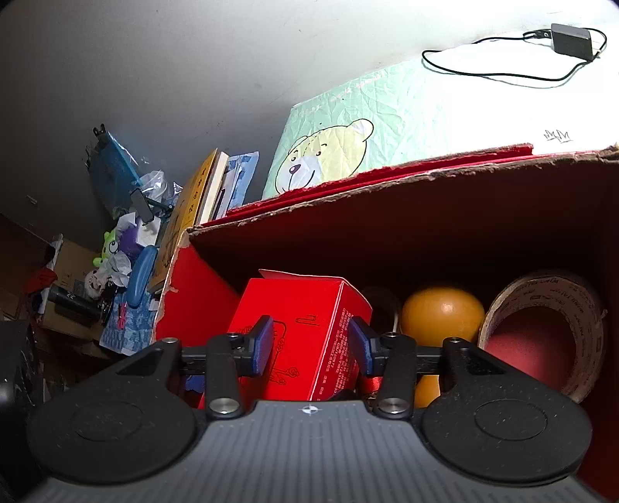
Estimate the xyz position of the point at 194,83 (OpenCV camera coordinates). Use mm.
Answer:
(-220, -312, 440)

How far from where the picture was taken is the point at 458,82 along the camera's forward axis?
0.286 metres

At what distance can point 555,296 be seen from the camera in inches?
5.16

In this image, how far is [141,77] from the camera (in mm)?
419

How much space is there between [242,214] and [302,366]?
0.100 meters

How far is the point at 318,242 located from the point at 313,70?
368 millimetres

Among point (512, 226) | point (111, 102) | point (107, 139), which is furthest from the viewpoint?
point (107, 139)

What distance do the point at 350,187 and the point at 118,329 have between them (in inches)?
26.01

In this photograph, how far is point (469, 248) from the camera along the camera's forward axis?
0.492 ft

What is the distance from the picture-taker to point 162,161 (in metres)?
0.630

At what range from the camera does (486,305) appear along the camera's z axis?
0.178 m

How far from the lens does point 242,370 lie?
3.69 inches

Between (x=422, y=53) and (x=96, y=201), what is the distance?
3.506ft

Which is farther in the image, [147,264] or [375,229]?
[147,264]

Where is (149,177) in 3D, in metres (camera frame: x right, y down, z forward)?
(-0.400, -0.183, 0.614)

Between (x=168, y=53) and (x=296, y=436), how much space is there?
0.568m

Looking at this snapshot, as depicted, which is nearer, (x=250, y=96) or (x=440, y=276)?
(x=440, y=276)

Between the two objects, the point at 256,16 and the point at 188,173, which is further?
the point at 188,173

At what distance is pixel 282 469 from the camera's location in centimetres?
3.9

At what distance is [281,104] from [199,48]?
0.609 ft

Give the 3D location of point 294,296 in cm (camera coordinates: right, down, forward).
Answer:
(-1.0, 2.4, 15.4)

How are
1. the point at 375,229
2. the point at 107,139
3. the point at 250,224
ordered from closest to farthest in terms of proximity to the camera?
the point at 375,229 → the point at 250,224 → the point at 107,139

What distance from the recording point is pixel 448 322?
0.486ft
